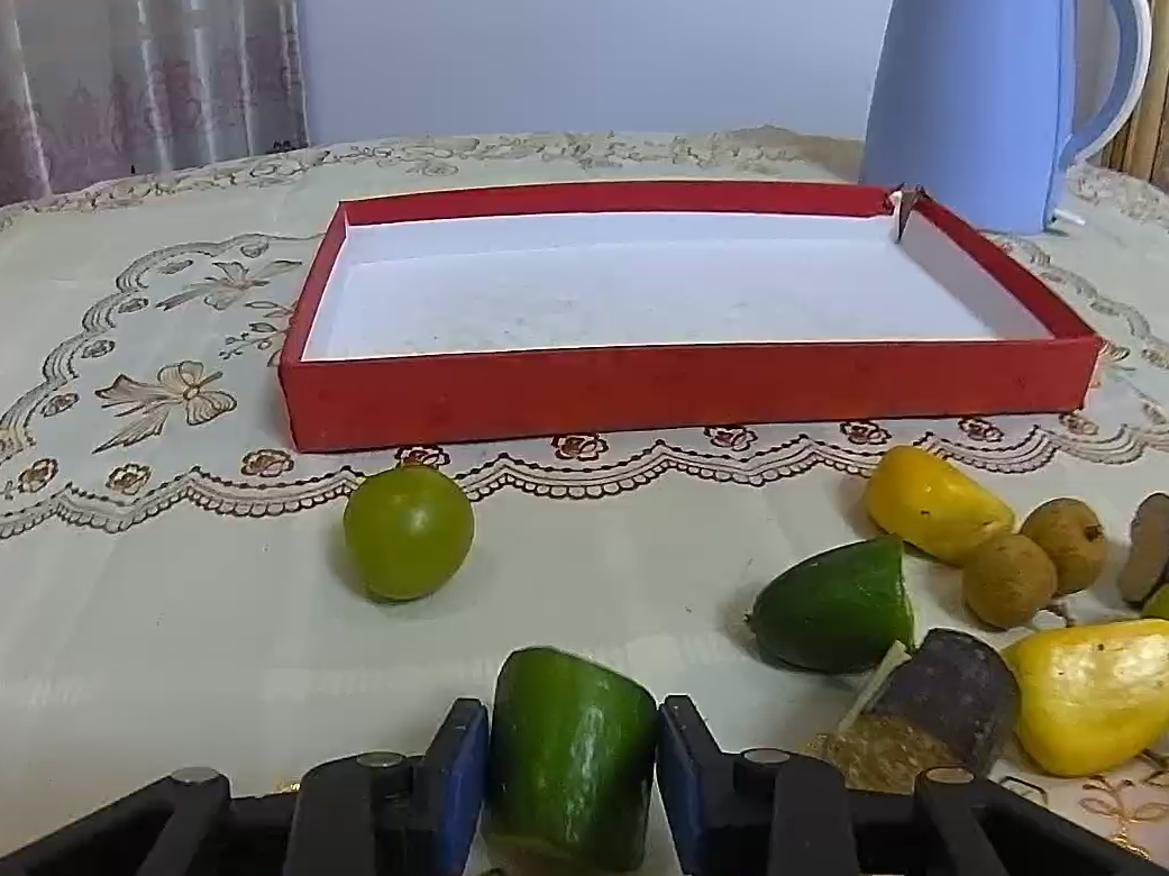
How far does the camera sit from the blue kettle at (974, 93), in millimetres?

464 millimetres

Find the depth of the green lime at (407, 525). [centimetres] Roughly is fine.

21 centimetres

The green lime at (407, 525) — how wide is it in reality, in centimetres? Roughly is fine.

3 centimetres

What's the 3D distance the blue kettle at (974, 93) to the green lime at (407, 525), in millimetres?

493 millimetres

